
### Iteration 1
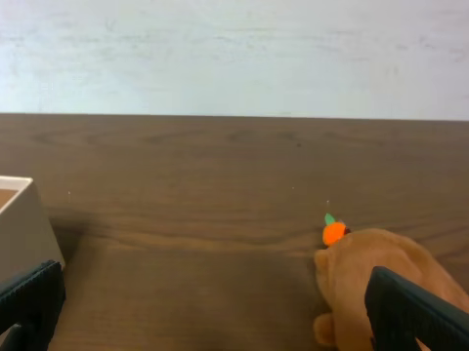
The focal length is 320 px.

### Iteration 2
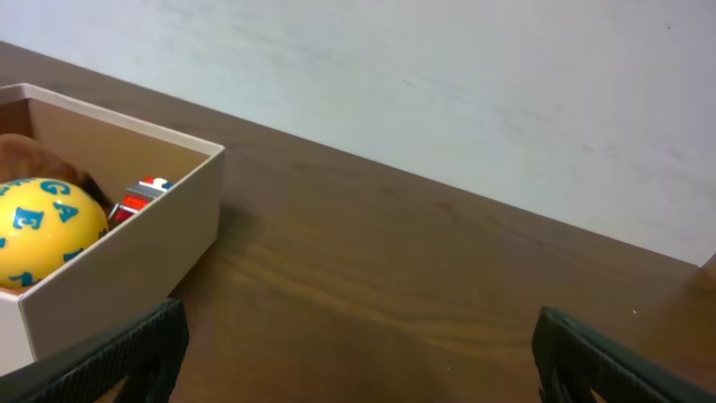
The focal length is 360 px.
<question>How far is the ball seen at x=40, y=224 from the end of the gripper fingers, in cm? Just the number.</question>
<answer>19.0</answer>
